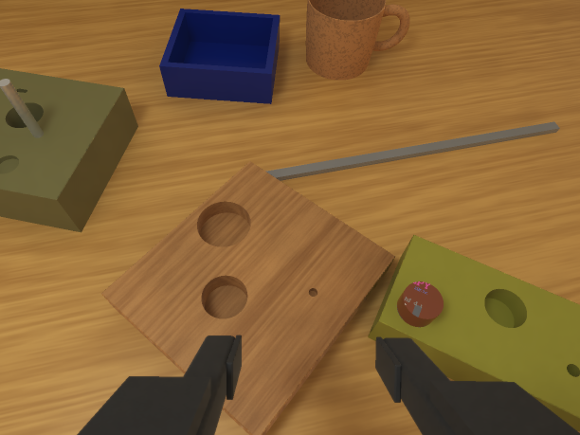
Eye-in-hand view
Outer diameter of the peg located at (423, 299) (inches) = 1
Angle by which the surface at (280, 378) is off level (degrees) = 0
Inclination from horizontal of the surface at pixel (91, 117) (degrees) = 0
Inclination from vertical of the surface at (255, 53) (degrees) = 90
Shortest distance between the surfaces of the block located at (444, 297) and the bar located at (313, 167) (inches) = 4
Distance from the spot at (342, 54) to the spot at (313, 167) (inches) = 5
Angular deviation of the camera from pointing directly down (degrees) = 33
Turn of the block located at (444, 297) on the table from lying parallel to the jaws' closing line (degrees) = 27
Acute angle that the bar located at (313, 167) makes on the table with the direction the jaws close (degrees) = 14
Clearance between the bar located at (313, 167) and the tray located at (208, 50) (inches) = 4
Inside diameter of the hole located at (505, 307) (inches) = 1
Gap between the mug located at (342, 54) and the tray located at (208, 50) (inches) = 1
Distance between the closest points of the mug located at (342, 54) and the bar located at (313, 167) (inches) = 4
